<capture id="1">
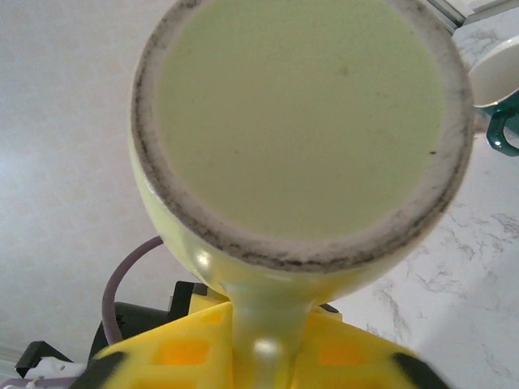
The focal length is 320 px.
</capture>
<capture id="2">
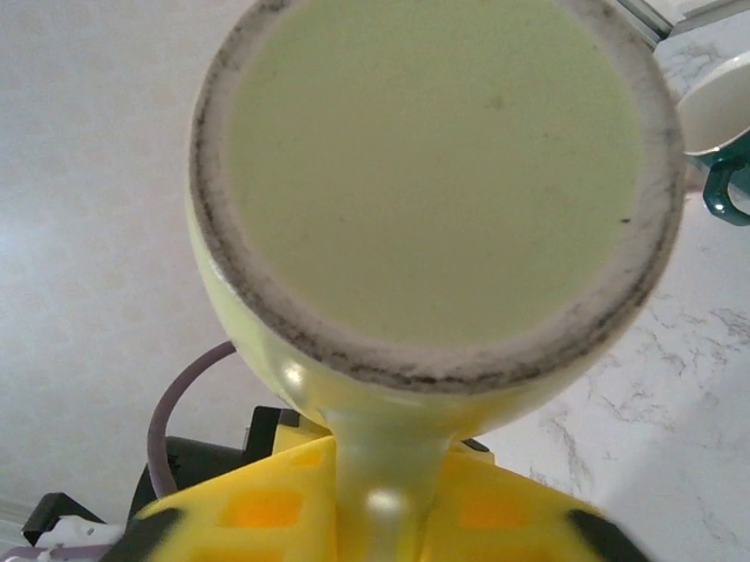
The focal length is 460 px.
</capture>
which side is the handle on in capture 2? right
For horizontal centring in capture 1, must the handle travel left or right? left
